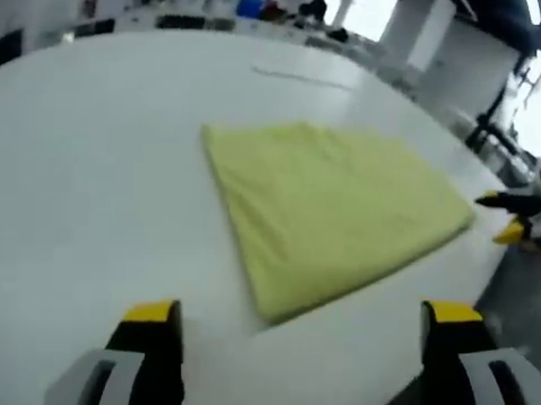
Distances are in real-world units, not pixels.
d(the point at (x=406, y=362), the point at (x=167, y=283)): 0.183 metres
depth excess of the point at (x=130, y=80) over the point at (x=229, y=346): 0.212 metres
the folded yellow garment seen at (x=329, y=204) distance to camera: 0.229 metres
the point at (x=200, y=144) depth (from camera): 0.252 metres
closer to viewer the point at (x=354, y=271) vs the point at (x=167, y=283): the point at (x=167, y=283)
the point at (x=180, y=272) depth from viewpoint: 0.152 metres
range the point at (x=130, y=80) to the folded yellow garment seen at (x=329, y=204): 0.399 metres
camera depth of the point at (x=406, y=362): 0.131 metres
